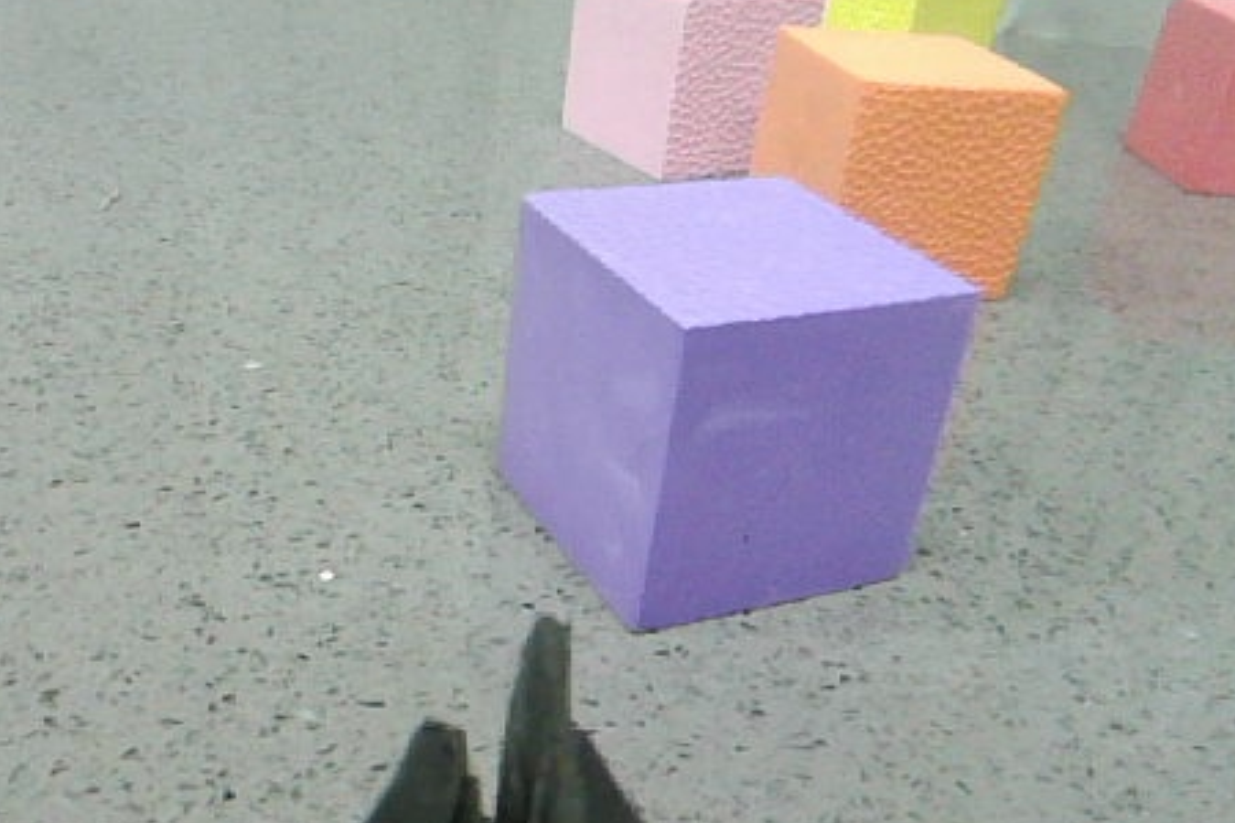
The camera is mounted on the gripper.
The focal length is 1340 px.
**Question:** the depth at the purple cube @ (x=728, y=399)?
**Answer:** approx. 216 mm

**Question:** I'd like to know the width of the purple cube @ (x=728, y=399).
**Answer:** approx. 84 mm

